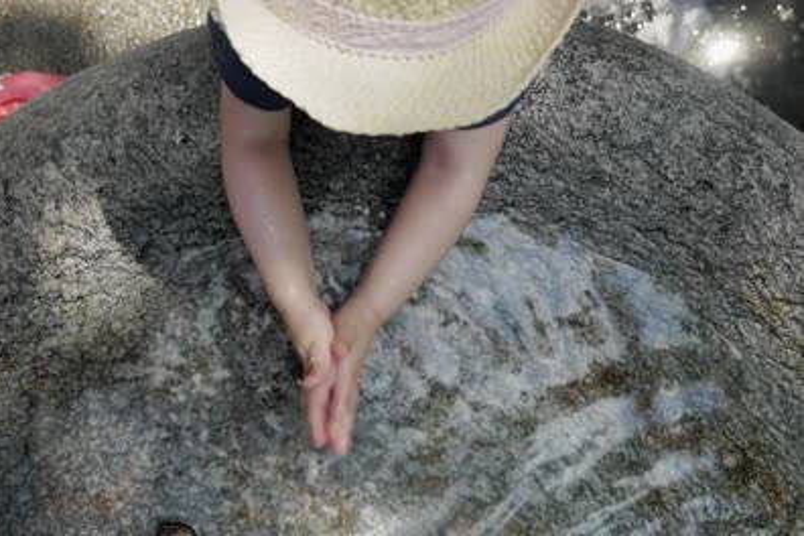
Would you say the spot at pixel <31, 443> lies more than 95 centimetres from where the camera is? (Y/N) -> Y
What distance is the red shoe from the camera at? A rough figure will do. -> 193 centimetres
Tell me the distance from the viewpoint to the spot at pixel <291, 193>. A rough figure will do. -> 138 centimetres
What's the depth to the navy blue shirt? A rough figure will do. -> 134 centimetres
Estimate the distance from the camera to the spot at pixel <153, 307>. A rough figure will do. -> 141 centimetres
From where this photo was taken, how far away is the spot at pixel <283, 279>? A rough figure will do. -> 135 centimetres
